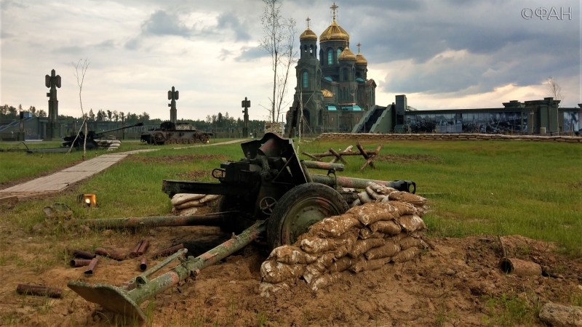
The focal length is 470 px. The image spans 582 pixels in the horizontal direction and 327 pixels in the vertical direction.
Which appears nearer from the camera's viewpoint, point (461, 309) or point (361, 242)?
point (461, 309)

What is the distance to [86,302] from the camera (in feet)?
13.6

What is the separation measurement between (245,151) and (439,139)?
29.6 metres

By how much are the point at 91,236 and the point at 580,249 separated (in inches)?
247

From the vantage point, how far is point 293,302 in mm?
4141

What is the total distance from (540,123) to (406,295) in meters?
46.0

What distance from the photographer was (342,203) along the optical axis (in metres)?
5.48

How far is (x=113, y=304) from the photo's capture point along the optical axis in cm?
357

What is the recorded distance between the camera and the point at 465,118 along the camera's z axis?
1849 inches

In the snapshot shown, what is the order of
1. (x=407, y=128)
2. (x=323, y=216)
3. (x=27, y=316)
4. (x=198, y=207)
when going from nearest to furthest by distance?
(x=27, y=316) < (x=323, y=216) < (x=198, y=207) < (x=407, y=128)

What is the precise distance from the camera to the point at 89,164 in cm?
1745

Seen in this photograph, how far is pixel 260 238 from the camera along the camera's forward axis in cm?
545

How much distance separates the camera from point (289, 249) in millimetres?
4531

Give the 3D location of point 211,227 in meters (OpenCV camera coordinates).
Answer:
(-1.26, 1.01, 7.50)

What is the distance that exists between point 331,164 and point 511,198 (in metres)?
5.38

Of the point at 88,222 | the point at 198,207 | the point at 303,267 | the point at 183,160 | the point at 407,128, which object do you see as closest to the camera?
the point at 303,267

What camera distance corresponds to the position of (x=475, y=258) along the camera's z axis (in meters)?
5.43

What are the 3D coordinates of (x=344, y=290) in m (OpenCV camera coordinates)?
(0.51, 1.21, 4.52)

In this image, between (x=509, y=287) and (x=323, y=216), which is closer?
(x=509, y=287)

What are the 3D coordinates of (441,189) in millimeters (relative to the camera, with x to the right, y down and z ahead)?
(3600, 619, 11367)

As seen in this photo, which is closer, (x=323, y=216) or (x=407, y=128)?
(x=323, y=216)

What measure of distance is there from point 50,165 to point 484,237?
15.4 meters

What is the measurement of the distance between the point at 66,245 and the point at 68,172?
9642mm
